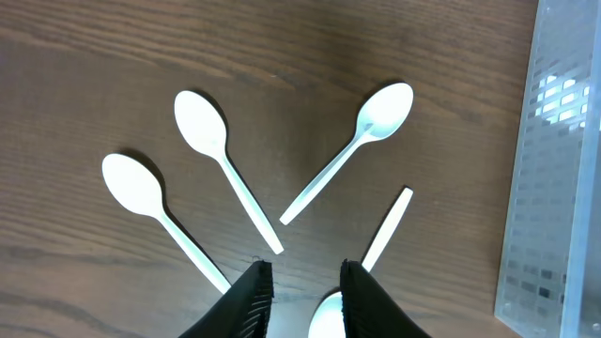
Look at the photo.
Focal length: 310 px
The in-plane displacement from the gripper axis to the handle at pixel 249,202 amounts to 49 mm to the left and 77 mm down.
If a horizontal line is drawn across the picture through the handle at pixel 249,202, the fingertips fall below it.
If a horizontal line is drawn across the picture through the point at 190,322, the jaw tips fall above it.
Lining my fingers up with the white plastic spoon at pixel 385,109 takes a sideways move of 75 mm to the right.
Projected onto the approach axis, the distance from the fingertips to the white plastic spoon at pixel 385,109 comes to 203 mm.
